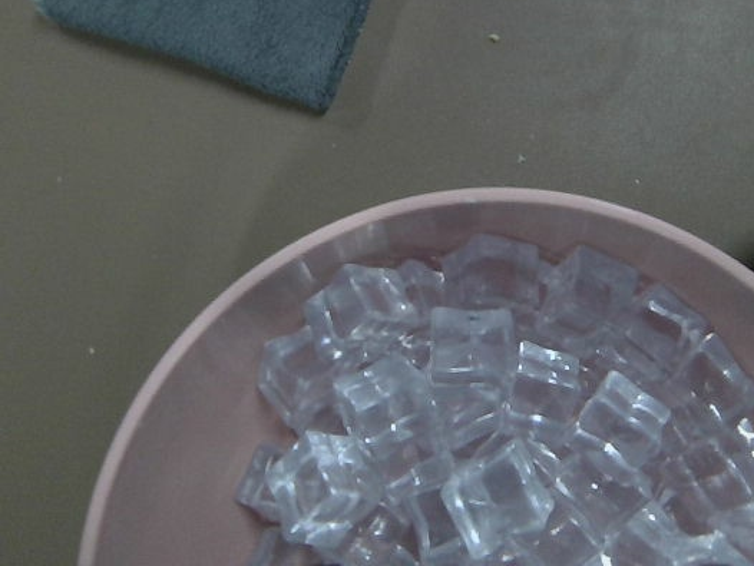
The ice located at (495, 497) has a width of 2.7 centimetres.
